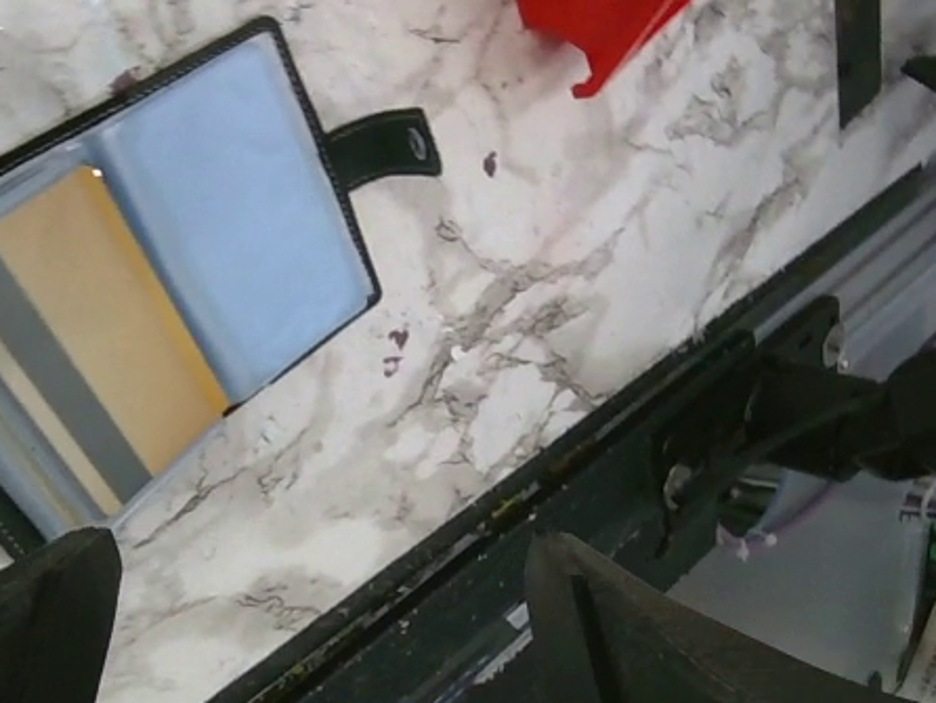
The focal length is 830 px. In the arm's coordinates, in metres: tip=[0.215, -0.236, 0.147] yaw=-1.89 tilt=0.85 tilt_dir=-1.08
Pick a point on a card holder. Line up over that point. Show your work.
Card holder: at (59, 320)
Spot straight below the gripper: (90, 424)
Error right in the picture ≈ -0.006 m
Error up in the picture ≈ 0.030 m
Picture right, in the arm's axes = (cos(yaw), sin(yaw)) = (cos(-1.89), sin(-1.89)) = (-0.314, -0.949)
Picture up, in the arm's axes = (-sin(yaw), cos(yaw)) = (0.949, -0.314)
Move = error right * picture right + error up * picture up = -0.006 * (-0.314, -0.949) + 0.030 * (0.949, -0.314) = (0.030, -0.004) m
Goal = tip + move = (0.215, -0.236) + (0.030, -0.004) = (0.245, -0.240) m
Length of the move = sqrt(0.030^2 + (-0.004)^2) = 0.030 m
Lined up before the move (within 0.02 m)? 0.030 >= 0.02, so no
